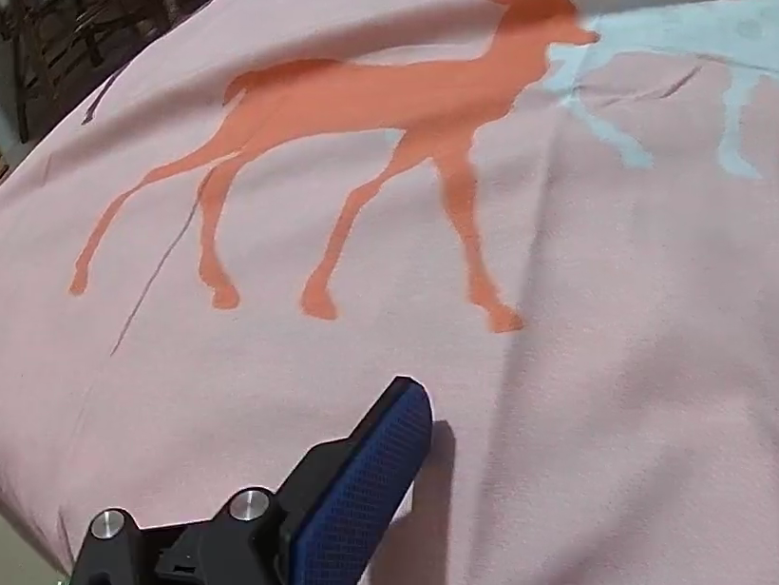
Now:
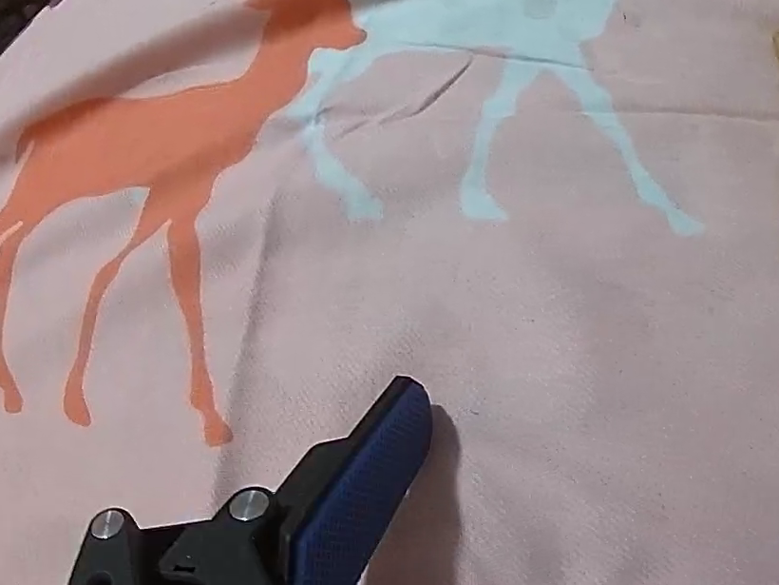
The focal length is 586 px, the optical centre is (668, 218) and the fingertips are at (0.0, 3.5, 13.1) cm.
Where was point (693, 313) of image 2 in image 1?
out of view
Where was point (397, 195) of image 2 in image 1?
[665, 151]
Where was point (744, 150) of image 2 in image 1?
out of view
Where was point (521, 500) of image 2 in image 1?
out of view
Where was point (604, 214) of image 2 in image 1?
out of view
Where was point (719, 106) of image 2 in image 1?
out of view
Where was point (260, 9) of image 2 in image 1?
[498, 3]
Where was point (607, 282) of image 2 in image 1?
out of view
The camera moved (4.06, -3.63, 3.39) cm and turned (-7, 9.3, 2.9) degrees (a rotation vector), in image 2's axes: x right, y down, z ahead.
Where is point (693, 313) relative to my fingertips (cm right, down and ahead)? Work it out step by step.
Same point in image 1: out of view, so can't triangulate
Depth by eye ≈ 13.9 cm
Right of the camera = (x - centre x) * depth / focal length = (693 - 668) * 13.9 / 586 = 0.6 cm
Down from the camera = (y - centre y) * depth / focal length = (313 - 218) * 13.9 / 586 = 2.3 cm
Offset = (right, down, depth) - fingertips = (0.6, 2.3, 13.9) - (0.0, 3.5, 13.1) = (0.6, -1.2, 0.8) cm
Between the fingers? maybe
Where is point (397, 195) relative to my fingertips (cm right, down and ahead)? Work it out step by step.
Same point in image 1: (665, 151)
Lens distortion: too large to triangulate
Depth by eye ≈ 14.6 cm
Right of the camera ≈ -7.3 cm
Down from the camera ≈ -0.6 cm
Offset = (right, down, depth) - fingertips = (-7.3, -0.6, 14.6) - (0.0, 3.5, 13.1) = (-7.3, -4.1, 1.5) cm
Between the fingers? no
